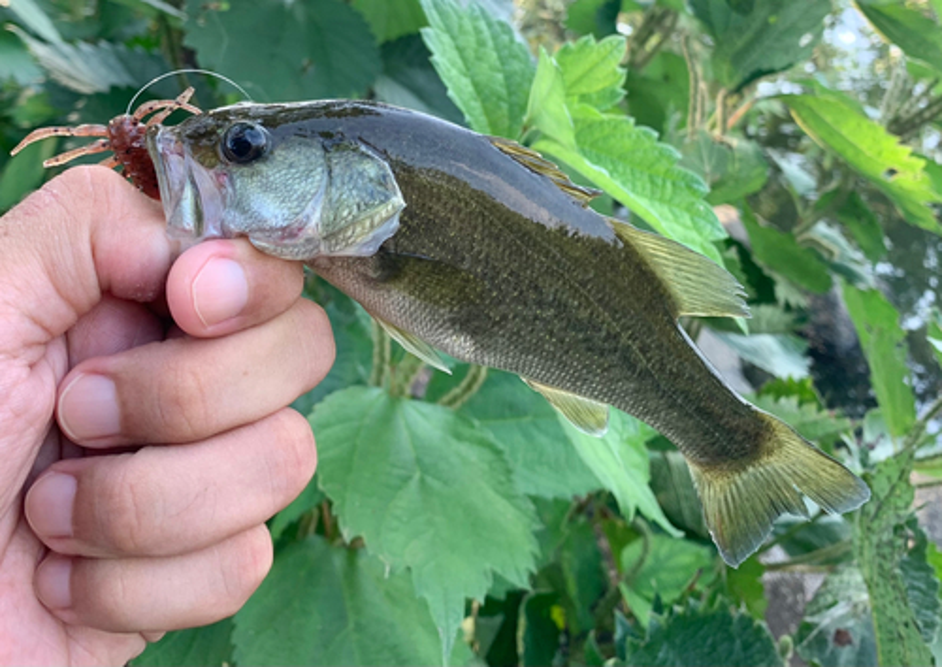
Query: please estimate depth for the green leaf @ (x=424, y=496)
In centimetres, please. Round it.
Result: 21 cm.
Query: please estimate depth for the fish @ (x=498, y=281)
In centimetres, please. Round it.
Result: 16 cm.
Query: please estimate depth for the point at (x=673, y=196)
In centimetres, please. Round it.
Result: 19 cm.
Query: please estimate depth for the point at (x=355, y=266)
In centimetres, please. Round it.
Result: 16 cm.
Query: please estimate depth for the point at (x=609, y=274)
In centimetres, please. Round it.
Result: 16 cm.
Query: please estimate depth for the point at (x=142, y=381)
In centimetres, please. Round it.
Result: 16 cm.
